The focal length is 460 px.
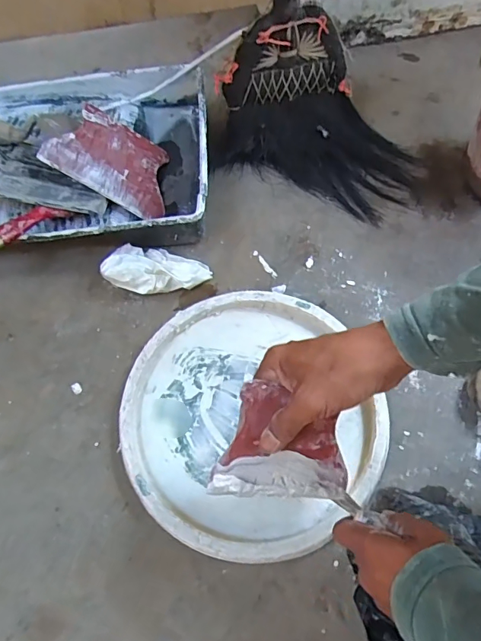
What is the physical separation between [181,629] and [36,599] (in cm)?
15.3

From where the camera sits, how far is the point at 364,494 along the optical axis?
48.2 centimetres

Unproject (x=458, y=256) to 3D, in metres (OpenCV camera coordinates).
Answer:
(0.291, -0.086, 0.615)

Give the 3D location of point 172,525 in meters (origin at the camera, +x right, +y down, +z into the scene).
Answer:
(-0.071, 0.213, 0.478)

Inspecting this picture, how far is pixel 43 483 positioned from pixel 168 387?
0.563 ft

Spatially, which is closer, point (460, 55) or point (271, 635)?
point (271, 635)

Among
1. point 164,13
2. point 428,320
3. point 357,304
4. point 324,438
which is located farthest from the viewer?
point 164,13

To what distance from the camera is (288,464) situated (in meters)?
0.389

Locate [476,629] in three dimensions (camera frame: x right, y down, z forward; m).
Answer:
(0.143, 0.187, 0.279)

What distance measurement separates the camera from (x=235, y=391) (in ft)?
1.795

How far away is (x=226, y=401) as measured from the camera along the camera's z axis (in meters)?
0.543

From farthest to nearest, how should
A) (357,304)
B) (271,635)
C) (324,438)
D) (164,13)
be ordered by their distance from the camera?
(164,13)
(357,304)
(271,635)
(324,438)

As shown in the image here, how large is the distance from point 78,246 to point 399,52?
0.623 metres

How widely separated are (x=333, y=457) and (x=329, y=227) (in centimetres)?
34.9

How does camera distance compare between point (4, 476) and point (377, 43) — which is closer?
point (4, 476)

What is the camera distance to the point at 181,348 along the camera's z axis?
0.569 meters

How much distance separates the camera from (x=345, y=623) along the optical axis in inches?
17.72

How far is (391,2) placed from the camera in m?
0.729

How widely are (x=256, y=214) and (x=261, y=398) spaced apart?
35.7 cm

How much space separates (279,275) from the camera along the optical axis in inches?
23.99

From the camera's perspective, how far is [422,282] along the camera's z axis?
0.602 m

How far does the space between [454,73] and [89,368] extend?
2.454 ft

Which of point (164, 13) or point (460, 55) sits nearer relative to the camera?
point (164, 13)
